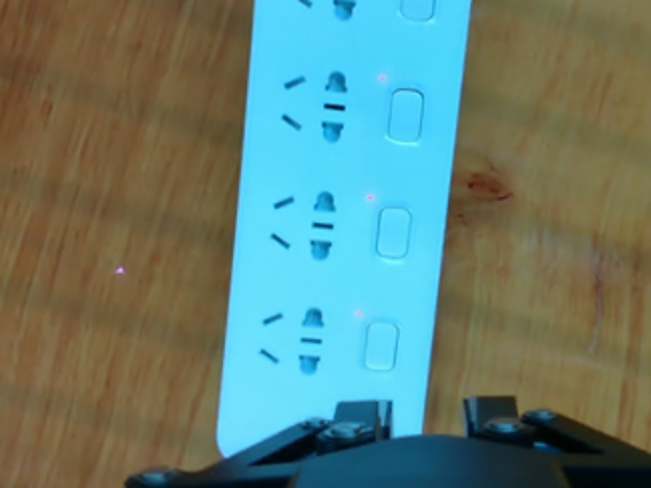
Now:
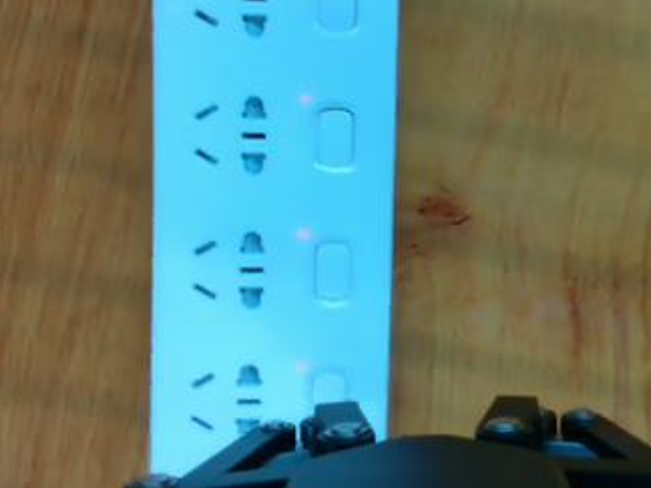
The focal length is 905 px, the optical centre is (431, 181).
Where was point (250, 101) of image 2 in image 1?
[333, 76]
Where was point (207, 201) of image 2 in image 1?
[289, 162]
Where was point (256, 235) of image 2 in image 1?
[329, 195]
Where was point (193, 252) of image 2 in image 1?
[273, 205]
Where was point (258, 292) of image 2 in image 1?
[326, 245]
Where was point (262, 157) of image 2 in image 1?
[339, 127]
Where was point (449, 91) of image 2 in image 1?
[504, 80]
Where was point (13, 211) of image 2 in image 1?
[106, 155]
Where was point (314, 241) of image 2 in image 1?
[379, 205]
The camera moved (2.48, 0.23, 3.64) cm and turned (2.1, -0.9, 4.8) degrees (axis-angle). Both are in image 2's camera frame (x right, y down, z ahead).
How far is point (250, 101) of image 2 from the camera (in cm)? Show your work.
Match in image 1: (333, 76)
Lens distortion: small
Without the rotation = (333, 76) rotated by (-2.1, 0.9, -4.8) degrees = (341, 118)
Parallax in x = 341 − 250 = 91 px
Pixels from centre = 341 − 431 = -90 px
Depth = (focal length × move right − pixels from centre × move ahead) / parallax = (905 × 2.48 − (-90) × 3.64) / 91 = (2244.4 − (-327.6)) / 91 = 2572 / 91 = 28.3 cm
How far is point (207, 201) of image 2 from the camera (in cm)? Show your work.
Match in image 1: (289, 162)
Lens distortion: small
Without the rotation = (289, 162) rotated by (-2.1, 0.9, -4.8) degrees = (304, 206)
Parallax in x = 304 − 207 = 97 px
Pixels from centre = 304 − 431 = -127 px
Depth = (focal length × move right − pixels from centre × move ahead) / parallax = (905 × 2.48 − (-127) × 3.64) / 97 = (2244.4 − (-462.28)) / 97 = 2706.68 / 97 = 27.9 cm
